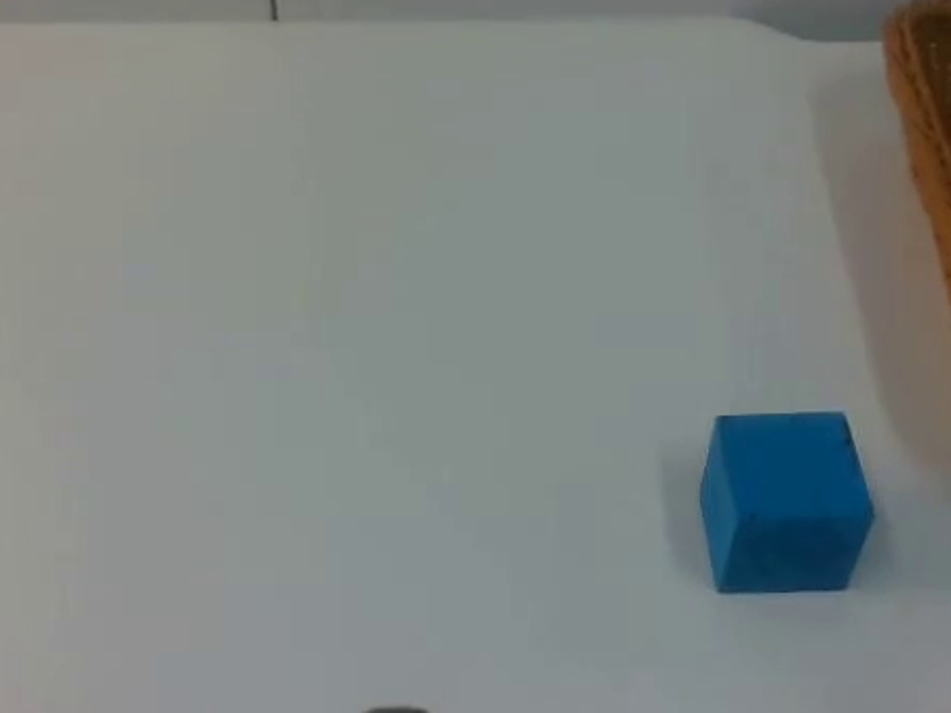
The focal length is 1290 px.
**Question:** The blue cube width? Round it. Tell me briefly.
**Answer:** The estimated width of the blue cube is 7 centimeters.

